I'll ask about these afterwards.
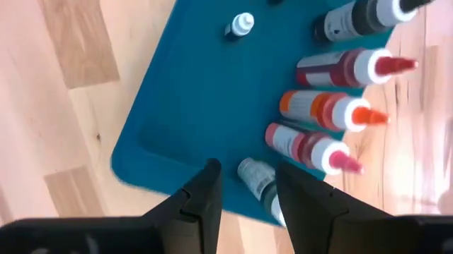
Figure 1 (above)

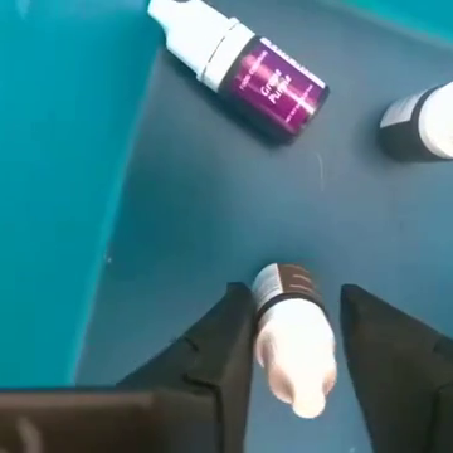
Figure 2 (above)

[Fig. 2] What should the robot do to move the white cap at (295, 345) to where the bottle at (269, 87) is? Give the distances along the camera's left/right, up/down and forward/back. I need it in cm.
0.4 cm left, 5.7 cm up and 1.9 cm forward

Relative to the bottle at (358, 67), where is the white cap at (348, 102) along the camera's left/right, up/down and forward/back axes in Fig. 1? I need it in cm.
1.1 cm left, 3.0 cm down and 0.4 cm back

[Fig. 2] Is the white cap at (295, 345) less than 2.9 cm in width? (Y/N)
Y

